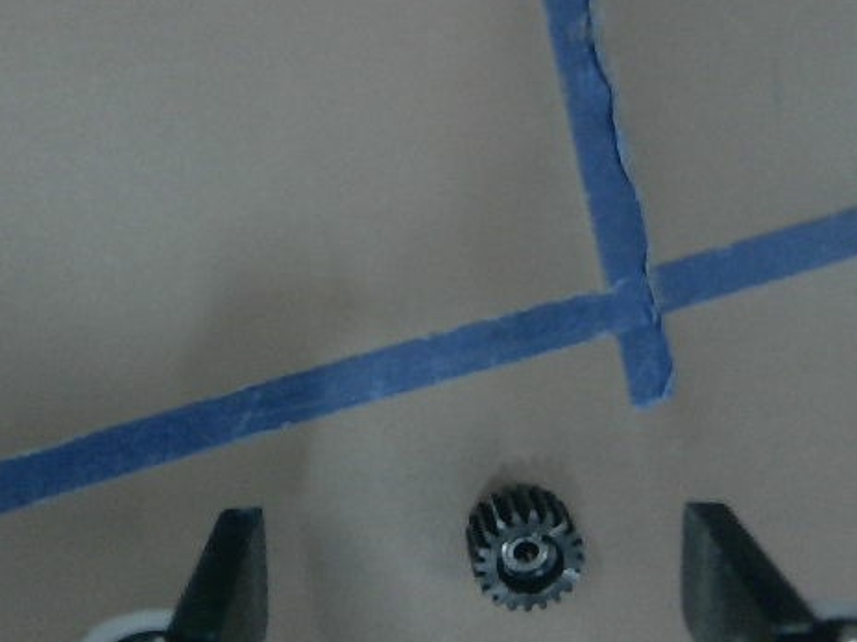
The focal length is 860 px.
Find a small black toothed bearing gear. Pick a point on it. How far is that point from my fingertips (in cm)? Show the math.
Where the fingertips would meet: at (470, 538), depth ≈ 16.0 cm
Small black toothed bearing gear: at (523, 541), depth ≈ 16.7 cm
Forward = object depth - fingertip depth = 16.7 - 16.0 = 0.7 cm
Right of the fingertips ≈ 1.1 cm
Down from the fingertips ≈ 0.3 cm
Distance = √(forward² + right² + down²) = √(0.7² + 1.1² + 0.3²) = 1.3 cm
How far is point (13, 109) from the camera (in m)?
0.148
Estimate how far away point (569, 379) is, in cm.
16.8
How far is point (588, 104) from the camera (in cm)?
15.7
